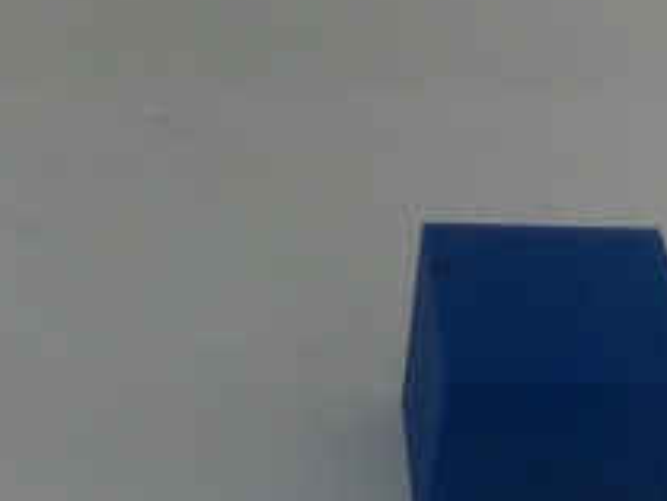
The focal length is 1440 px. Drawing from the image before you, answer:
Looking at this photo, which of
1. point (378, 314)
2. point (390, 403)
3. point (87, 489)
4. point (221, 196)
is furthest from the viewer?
point (221, 196)

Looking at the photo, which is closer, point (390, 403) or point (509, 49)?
point (390, 403)

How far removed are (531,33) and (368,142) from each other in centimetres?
9.4

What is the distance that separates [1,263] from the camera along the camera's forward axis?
0.376 meters

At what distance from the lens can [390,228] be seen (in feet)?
1.320

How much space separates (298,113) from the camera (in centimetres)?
44.6

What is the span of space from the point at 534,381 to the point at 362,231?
0.436 feet

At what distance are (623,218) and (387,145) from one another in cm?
7.2

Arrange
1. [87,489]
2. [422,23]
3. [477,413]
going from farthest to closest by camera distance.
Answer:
[422,23] → [87,489] → [477,413]

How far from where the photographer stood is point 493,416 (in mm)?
279

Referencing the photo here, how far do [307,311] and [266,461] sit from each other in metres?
0.055

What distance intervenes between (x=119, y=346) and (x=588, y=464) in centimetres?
12.3

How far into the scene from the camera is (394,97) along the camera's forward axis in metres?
0.459

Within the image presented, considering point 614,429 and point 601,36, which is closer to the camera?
point 614,429

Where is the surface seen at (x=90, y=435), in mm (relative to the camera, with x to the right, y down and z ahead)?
(-56, 43, 329)

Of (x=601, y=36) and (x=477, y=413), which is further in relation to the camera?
(x=601, y=36)

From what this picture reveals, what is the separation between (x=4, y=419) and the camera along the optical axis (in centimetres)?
33.0

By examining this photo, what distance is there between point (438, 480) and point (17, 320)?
124 millimetres

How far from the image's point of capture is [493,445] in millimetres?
284

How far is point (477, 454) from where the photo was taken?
0.286 meters

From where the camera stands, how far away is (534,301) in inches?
11.48

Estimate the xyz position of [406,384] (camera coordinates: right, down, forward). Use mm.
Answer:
(17, 31, 336)

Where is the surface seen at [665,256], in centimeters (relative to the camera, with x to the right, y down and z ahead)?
(6.9, 0.1, 30.8)
